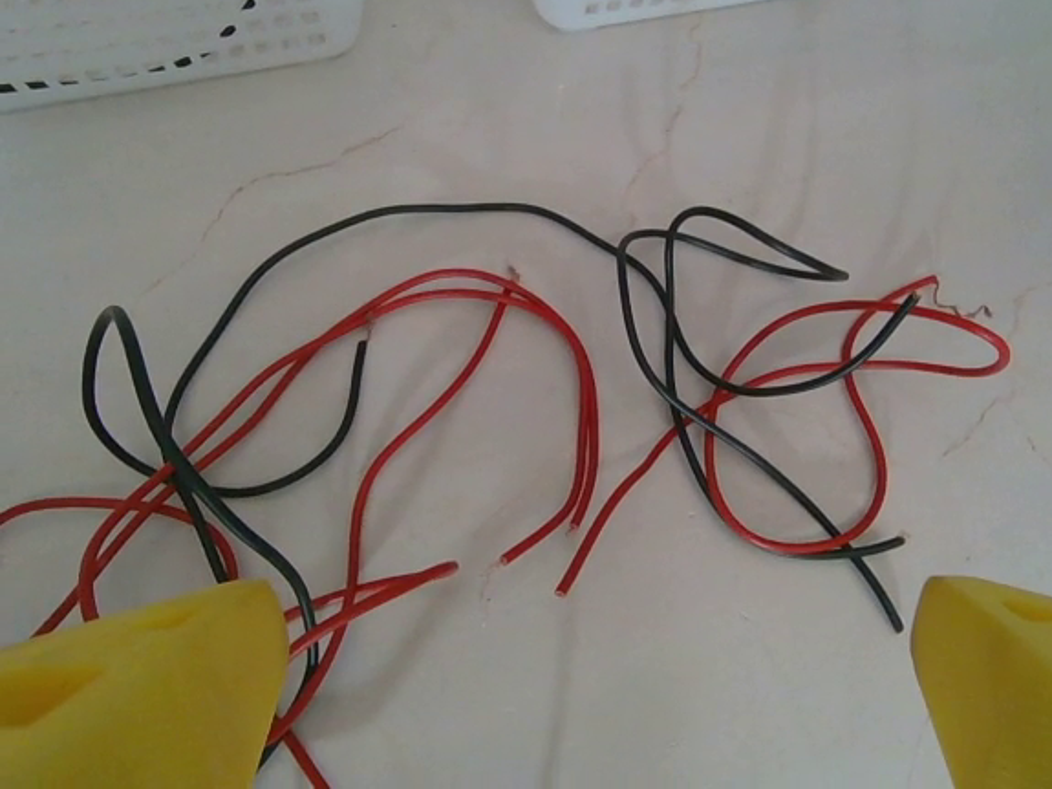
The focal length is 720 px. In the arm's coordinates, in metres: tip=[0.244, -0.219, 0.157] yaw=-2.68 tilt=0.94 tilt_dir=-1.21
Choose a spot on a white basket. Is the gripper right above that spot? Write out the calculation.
White basket: pixel (119, 0)
Spot straight below the gripper: (540, 679)
Offset right in the image ≈ -0.151 m
Offset up in the image ≈ 0.205 m
Image right, in the arm's axes = (cos(yaw), sin(yaw)) = (cos(-2.68), sin(-2.68)) = (-0.895, -0.445)
Image up, in the arm's axes = (-sin(yaw), cos(yaw)) = (0.445, -0.895)
Move = offset right × image right + offset up × image up = -0.151 × (-0.895, -0.445) + 0.205 × (0.445, -0.895) = (0.226, -0.116) m
Goal = tip + move = (0.244, -0.219) + (0.226, -0.116) = (0.470, -0.335) m
Distance to move = √(0.226² + (-0.116)²) = 0.254 m
Lined up (within 0.02 m)? 0.254 ≥ 0.02, so no
